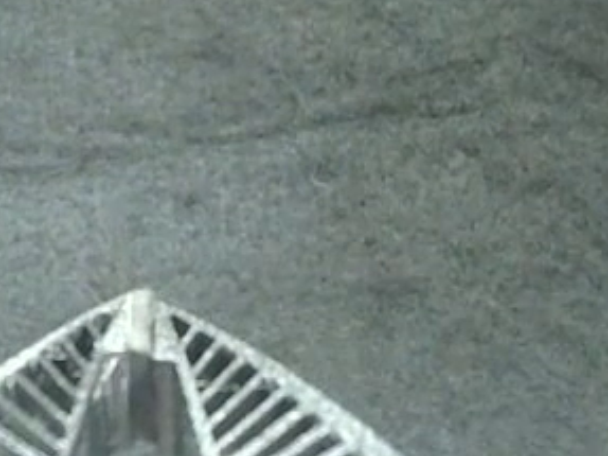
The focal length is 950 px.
Please tell me the depth of point (102,238) as seen from the camera. Report lengths in mm. Just the number.
=> 180
Who's closer to the camera, point (589,440) or point (191,353)?
=> point (191,353)
How far away does the bench at (522,153) sit from the point where this was shot (mm)? Just the number.
=> 190
What's the as-the-crow-flies distance from the bench at (522,153) to point (534,32) (mm)? Just the number.
=> 29
Let me know the depth of point (369,300). Report lengths in mm. Just the number.
=> 177
Point (191,353) and point (545,183): distance (mm)? Just the number.
=> 98
Distance of point (534,32) from the lens (mm)? Just the number.
=> 202
